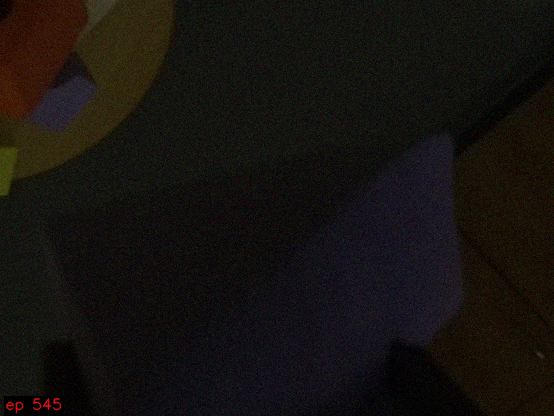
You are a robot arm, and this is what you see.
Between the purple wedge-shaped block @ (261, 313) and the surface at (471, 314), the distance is 241 centimetres.
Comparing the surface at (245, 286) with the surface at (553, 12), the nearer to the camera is the surface at (245, 286).
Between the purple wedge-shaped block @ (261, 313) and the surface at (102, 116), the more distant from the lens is the surface at (102, 116).
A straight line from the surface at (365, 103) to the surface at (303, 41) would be 33 centimetres long.
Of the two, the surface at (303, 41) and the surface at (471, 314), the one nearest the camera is the surface at (303, 41).
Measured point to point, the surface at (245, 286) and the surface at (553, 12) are 254 centimetres apart.
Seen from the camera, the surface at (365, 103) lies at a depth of 240 centimetres.
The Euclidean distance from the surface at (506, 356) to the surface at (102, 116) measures 159 centimetres.
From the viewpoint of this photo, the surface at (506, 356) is 241 centimetres away.
